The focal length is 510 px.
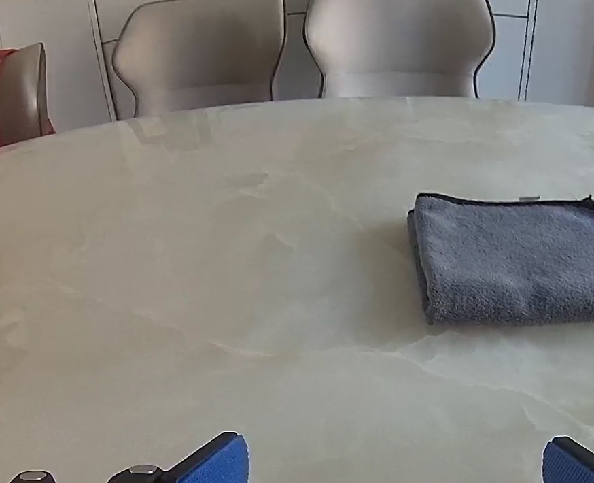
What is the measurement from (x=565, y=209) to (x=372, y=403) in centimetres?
26.0

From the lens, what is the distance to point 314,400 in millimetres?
308

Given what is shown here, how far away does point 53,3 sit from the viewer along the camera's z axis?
134.6cm

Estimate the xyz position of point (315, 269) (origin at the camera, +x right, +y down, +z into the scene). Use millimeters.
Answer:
(15, 23, 415)

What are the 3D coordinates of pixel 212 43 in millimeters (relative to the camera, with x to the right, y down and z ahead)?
(-226, -497, 1213)

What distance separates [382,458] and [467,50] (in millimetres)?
1134

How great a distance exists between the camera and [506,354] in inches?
12.42

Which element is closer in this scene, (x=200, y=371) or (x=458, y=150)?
(x=200, y=371)

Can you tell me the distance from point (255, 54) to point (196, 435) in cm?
107.3

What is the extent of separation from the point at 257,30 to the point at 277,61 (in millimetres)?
97

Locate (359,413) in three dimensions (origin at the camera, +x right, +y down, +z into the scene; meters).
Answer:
(0.036, 0.103, 0.294)

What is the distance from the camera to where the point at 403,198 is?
0.49 metres

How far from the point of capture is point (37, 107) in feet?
3.54

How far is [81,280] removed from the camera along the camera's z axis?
44.8 cm

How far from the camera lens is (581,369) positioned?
0.29 metres

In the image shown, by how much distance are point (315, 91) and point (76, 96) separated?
2.575 feet

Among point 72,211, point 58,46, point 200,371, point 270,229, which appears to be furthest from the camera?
point 58,46

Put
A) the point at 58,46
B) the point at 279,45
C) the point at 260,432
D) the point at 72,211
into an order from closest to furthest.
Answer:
the point at 260,432, the point at 72,211, the point at 279,45, the point at 58,46

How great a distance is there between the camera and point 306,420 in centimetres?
29.5

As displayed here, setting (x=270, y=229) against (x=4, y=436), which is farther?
(x=270, y=229)

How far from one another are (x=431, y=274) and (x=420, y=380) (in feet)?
0.27

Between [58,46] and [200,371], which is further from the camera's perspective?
[58,46]

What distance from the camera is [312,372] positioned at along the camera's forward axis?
1.073 feet
